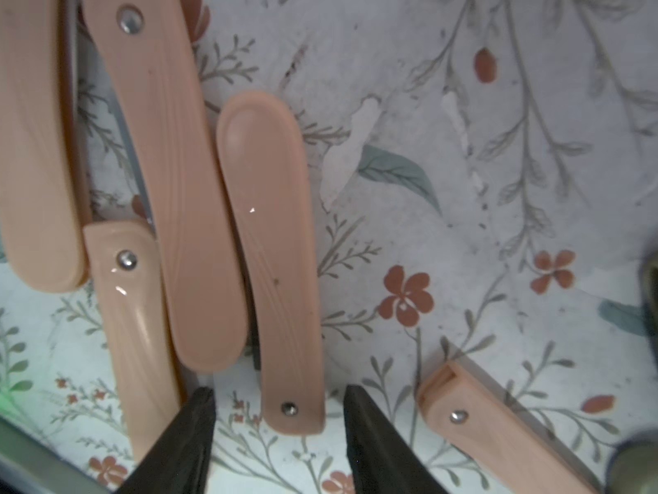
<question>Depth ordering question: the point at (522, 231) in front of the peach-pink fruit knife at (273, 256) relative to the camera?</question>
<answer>No</answer>
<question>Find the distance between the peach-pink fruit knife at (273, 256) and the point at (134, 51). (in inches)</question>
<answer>My estimate is 2.4in.</answer>
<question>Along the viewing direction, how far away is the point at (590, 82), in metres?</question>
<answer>Looks like 0.089m.</answer>
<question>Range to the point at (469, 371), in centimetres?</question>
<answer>The camera is 10.5cm from the point at (469, 371).</answer>
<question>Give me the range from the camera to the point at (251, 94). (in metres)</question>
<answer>Estimated at 0.068m.</answer>
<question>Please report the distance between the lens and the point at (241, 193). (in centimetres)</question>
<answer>Maybe 7.2cm.</answer>
